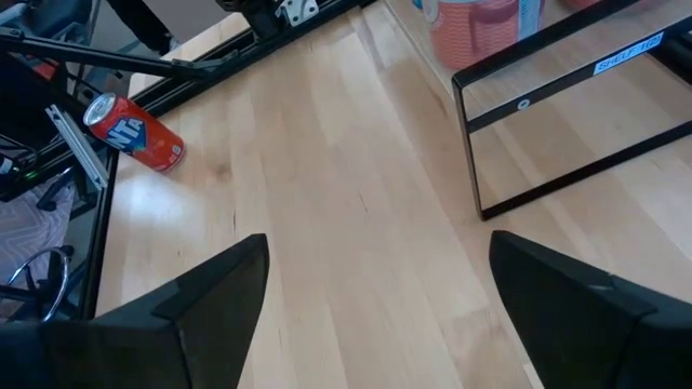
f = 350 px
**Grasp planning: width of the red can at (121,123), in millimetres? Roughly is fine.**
62 mm

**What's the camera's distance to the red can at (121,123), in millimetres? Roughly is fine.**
459 mm

